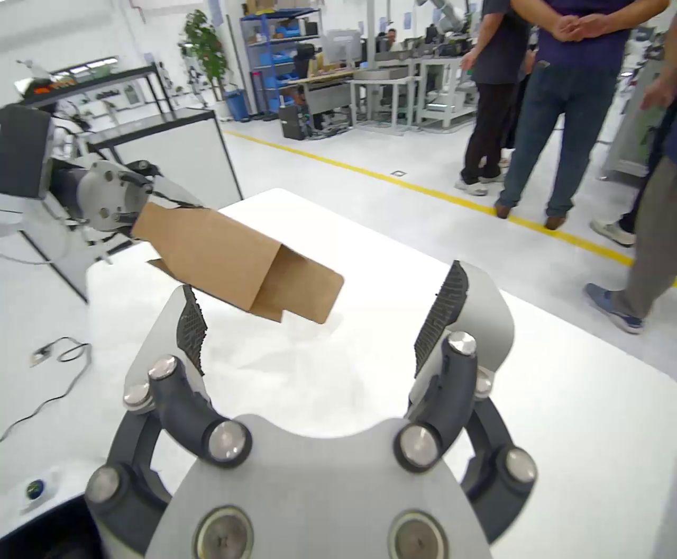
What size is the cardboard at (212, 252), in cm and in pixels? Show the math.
Actual size ≈ 23.7 cm
Edges: (138, 218), (331, 307)
Apparent size = √((331 - 138)² + (307 - 218)²) = 213 px
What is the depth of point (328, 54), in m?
3.42
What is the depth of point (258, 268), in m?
0.27
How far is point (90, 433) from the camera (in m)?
1.02
